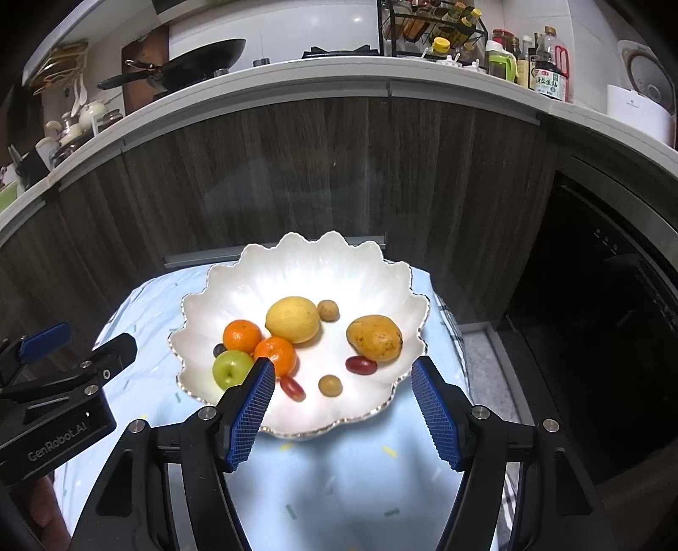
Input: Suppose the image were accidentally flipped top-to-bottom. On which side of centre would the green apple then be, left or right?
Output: left
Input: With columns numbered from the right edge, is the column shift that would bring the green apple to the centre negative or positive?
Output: negative
